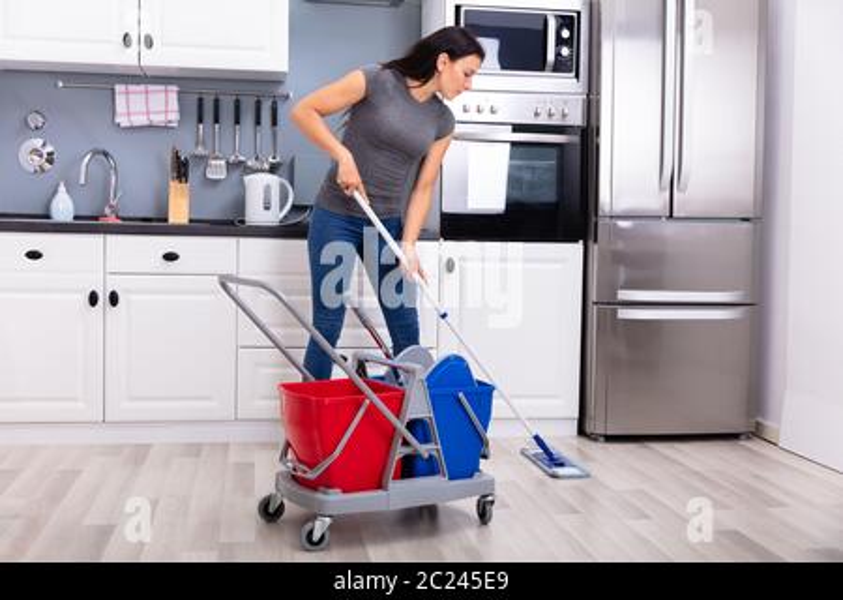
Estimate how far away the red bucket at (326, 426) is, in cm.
235.2
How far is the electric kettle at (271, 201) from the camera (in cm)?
381.2
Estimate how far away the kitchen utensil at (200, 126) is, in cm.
400.4
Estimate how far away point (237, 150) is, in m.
4.031
